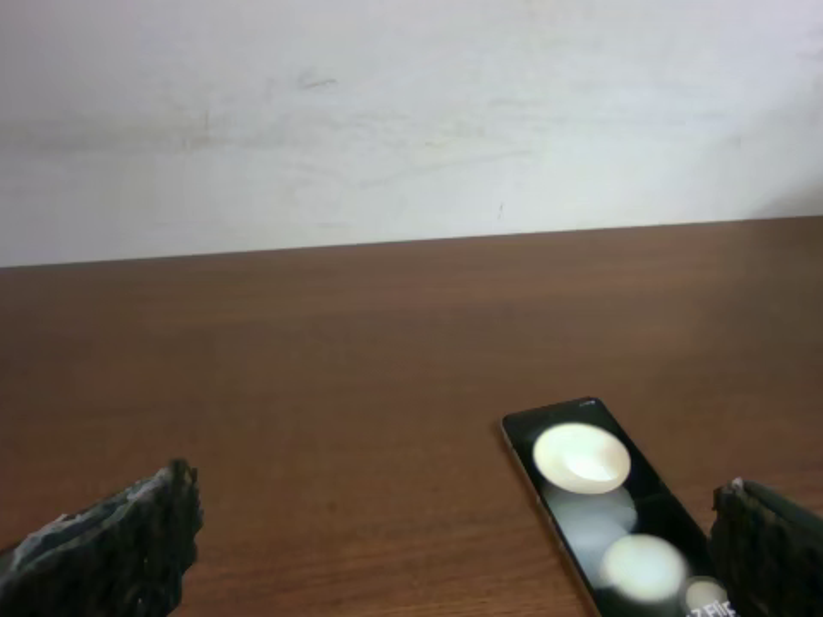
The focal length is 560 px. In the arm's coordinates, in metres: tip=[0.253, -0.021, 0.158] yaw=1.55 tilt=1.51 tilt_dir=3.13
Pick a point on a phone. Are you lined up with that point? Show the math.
Phone: at (631, 539)
Where the gripper would land if lowered straight down: below the image
Error right in the image ~ 0.079 m
Error up in the image ~ 0.123 m
Image right, in the arm's axes = (cos(yaw), sin(yaw)) = (cos(1.55), sin(1.55)) = (0.021, 1.000)
Image up, in the arm's axes = (-sin(yaw), cos(yaw)) = (-1.000, 0.021)
Move = error right * image right + error up * image up = 0.079 * (0.021, 1.000) + 0.123 * (-1.000, 0.021) = (-0.121, 0.082) m
Target = tip + move = (0.253, -0.021) + (-0.121, 0.082) = (0.132, 0.061) m
Length of the move = sqrt((-0.121)**2 + 0.082**2) = 0.146 m
Lined up (within 0.02 m)? 0.146 >= 0.02, so no
